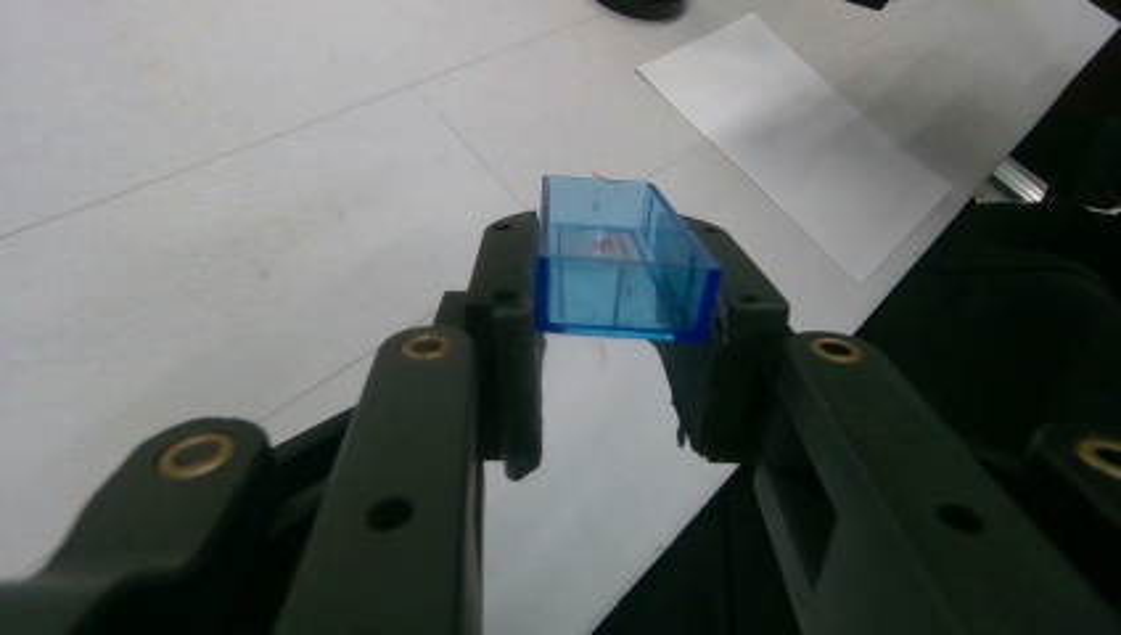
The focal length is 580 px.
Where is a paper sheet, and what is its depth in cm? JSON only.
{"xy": [834, 173], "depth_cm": 29.0}
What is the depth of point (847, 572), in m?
0.063
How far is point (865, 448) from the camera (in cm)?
6.3
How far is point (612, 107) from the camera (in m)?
0.268
